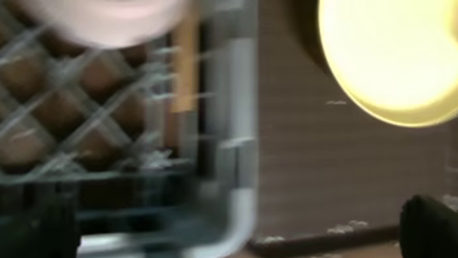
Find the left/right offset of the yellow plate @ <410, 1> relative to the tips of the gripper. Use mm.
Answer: It comes to 177 millimeters right.
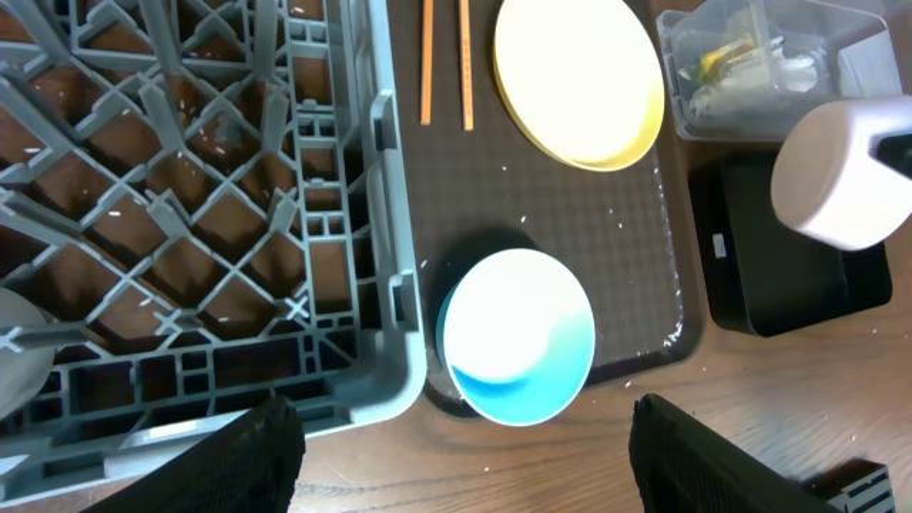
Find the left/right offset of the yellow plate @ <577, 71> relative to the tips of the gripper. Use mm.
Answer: It comes to 108 millimeters right.
